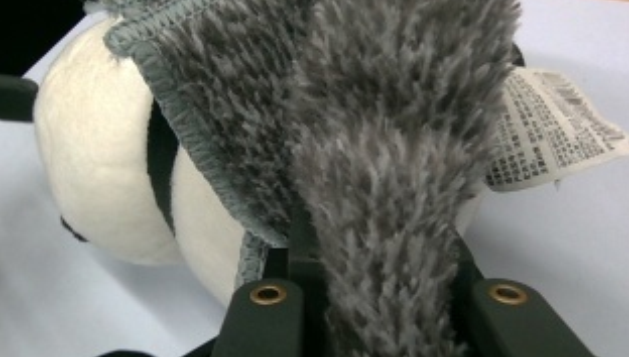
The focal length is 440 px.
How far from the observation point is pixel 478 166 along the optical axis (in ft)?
0.267

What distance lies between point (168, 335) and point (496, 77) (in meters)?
0.224

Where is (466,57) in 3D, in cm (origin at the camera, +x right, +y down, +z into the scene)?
(2.8, -2.2, 7.9)

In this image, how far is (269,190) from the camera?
0.120 meters

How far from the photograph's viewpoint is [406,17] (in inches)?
3.16

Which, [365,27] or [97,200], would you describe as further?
[97,200]

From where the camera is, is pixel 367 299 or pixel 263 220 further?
pixel 263 220

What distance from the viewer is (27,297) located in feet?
0.972

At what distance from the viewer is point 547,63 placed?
247 mm

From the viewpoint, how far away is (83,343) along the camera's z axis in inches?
10.21

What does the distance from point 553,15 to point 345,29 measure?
23.7 centimetres

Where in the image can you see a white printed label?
[553, 130]

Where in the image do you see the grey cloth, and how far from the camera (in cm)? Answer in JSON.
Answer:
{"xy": [384, 160], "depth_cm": 7.7}

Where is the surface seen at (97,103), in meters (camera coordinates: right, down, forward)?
(-0.086, -0.030, 0.178)

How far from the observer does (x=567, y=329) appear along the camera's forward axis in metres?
0.063

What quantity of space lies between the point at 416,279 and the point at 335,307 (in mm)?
15

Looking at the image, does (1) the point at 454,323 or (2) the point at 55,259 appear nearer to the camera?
(1) the point at 454,323

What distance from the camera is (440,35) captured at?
79mm

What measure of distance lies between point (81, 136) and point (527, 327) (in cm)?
17.8
